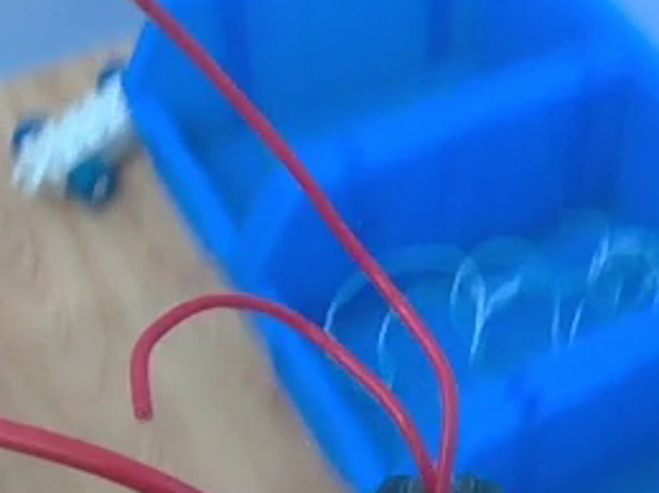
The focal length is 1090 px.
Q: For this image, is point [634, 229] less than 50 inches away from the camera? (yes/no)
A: Yes.
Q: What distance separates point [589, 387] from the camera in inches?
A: 17.4 inches.
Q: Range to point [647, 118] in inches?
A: 22.3 inches.
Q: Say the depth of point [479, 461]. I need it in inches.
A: 17.2 inches.
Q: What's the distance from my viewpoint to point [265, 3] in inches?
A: 24.8 inches.
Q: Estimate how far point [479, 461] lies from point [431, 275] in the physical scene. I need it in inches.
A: 7.2 inches.
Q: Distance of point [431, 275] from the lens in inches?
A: 23.9 inches.
